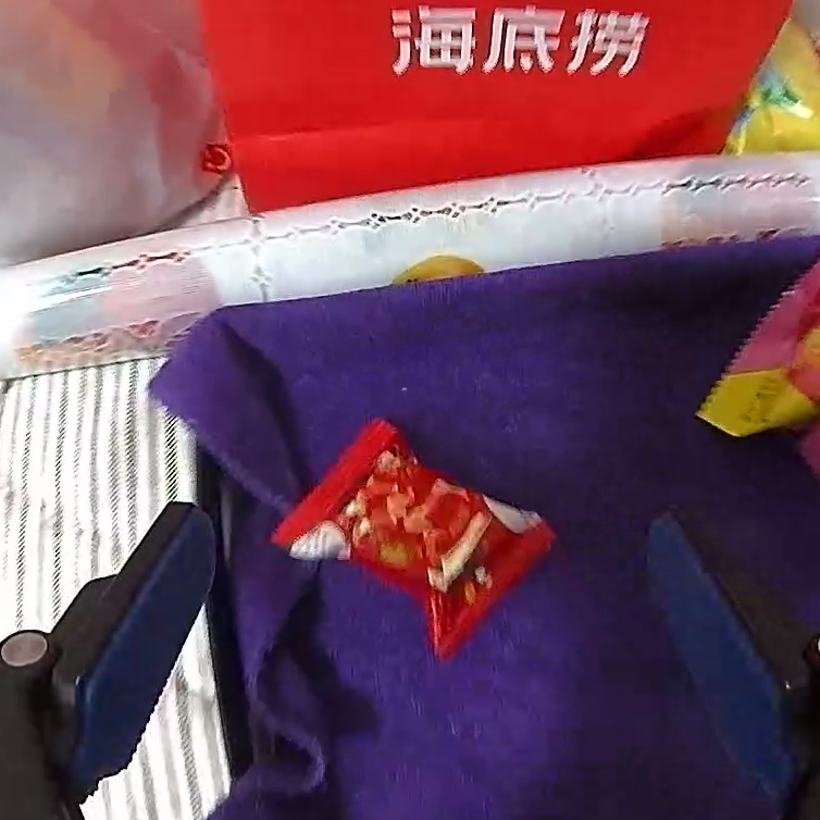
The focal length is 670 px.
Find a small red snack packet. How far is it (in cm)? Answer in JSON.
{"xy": [379, 510], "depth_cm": 19.5}
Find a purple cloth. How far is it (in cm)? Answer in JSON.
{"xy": [433, 809], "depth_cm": 16.5}
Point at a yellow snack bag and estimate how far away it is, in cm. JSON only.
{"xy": [814, 92], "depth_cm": 30.4}
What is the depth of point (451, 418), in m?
0.237
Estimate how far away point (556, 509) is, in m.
0.221
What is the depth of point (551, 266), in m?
0.239
